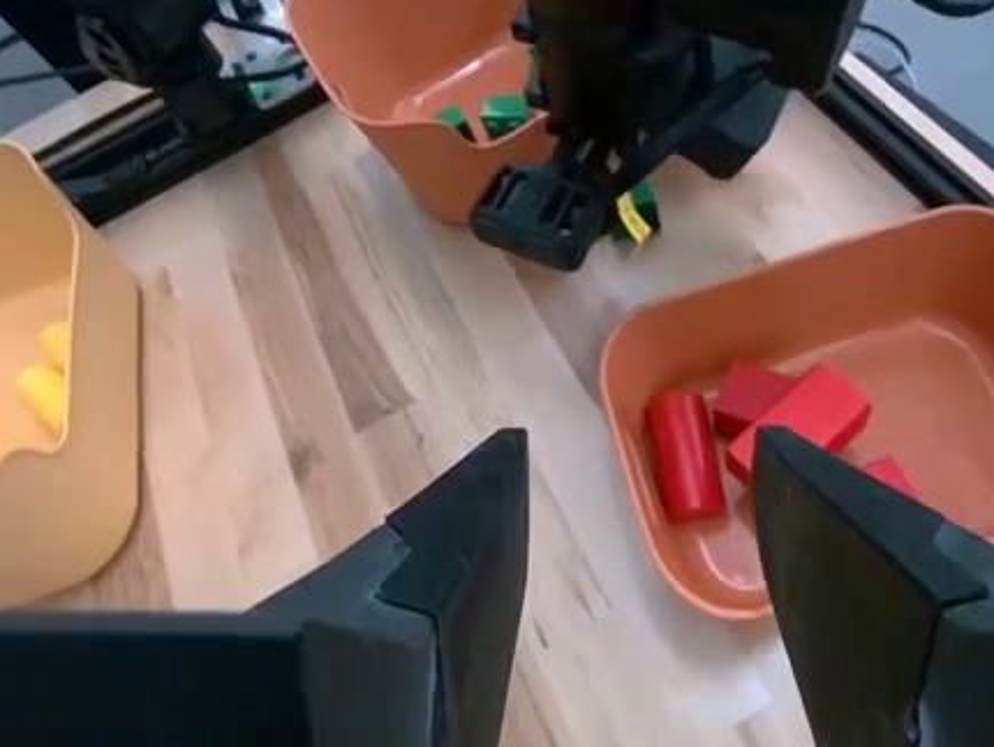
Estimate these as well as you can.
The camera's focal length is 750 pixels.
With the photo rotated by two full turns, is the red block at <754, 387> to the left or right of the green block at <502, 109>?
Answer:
Right
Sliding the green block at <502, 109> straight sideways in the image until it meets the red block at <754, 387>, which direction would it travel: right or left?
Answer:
Right
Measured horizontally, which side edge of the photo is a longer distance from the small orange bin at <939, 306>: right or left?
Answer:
Left
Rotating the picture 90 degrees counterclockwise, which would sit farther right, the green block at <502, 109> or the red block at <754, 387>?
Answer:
The red block
